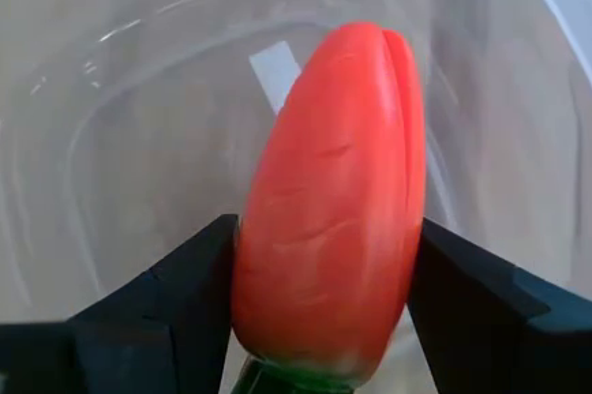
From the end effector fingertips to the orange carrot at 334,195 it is 3.0 centimetres.
